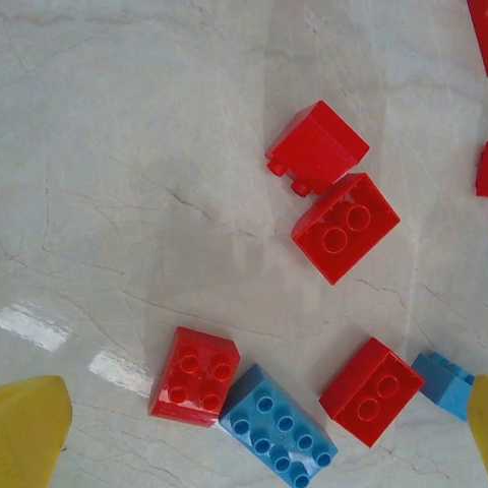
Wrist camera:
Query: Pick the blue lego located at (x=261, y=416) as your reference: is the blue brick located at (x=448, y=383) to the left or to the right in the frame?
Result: right
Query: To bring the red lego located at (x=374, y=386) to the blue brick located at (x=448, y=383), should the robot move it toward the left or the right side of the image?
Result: right
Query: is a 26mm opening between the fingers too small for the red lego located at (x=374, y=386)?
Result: yes
